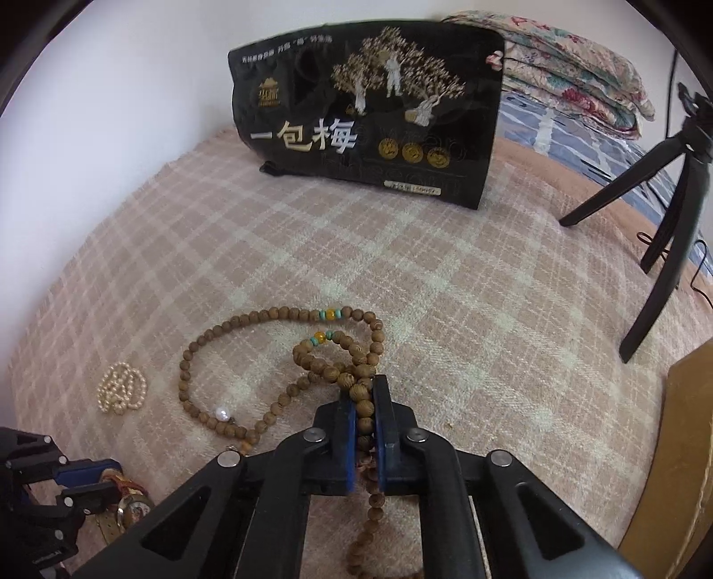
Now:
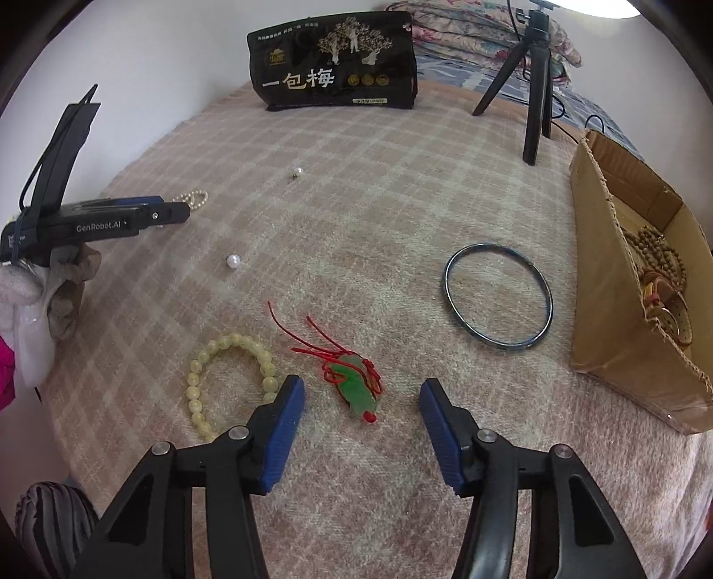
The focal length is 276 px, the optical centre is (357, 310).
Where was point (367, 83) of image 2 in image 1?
[411, 159]
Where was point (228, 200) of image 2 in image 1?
[167, 423]
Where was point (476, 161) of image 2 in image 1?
[564, 398]
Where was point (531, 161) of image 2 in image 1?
[631, 362]
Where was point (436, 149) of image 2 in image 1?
[509, 369]
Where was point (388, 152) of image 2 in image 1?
[425, 379]
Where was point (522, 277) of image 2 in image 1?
out of view
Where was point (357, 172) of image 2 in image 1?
hidden
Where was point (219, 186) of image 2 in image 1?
[158, 375]
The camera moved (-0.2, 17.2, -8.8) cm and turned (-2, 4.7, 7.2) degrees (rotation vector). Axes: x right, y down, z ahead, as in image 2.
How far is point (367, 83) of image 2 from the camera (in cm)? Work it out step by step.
Same point in image 1: (411, 159)
Lens distortion: too large to triangulate
Estimated depth ≈ 26.8 cm
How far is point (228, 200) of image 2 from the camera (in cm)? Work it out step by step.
Same point in image 1: (167, 423)
Lens distortion: too large to triangulate
Estimated depth ≈ 20.5 cm
